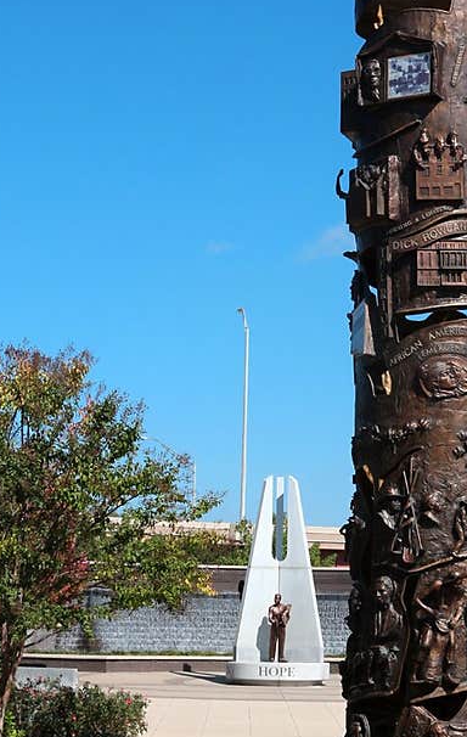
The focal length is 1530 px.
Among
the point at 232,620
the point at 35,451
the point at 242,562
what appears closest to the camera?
the point at 35,451

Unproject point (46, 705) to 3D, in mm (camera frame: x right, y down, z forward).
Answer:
(-2393, 4324, 19525)

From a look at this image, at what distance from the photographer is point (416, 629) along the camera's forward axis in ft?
30.0

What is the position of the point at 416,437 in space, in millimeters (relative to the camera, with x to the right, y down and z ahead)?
(1132, 425, 9427)

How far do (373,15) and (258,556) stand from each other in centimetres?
3133

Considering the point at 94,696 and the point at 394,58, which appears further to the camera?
the point at 94,696

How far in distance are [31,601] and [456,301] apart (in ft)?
30.3

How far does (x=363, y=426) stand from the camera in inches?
387

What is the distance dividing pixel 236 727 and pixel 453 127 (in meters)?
17.7

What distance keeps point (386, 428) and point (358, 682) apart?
159 centimetres

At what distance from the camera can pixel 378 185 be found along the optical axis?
9.77 metres

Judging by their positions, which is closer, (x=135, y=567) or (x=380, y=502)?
(x=380, y=502)

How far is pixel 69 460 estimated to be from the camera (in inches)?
709

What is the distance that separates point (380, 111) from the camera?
9939mm

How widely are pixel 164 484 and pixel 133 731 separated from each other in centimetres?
333

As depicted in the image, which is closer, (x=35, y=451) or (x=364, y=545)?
(x=364, y=545)

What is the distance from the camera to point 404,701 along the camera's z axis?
360 inches

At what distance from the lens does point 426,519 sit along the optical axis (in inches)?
365

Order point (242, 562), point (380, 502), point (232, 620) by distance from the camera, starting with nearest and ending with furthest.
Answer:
point (380, 502)
point (232, 620)
point (242, 562)

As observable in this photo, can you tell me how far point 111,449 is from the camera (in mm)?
18435

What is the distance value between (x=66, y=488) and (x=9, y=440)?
0.94 metres

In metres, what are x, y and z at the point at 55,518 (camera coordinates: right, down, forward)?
(-2.08, 1.76, 17.96)

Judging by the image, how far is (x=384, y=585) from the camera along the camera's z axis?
9.32 metres
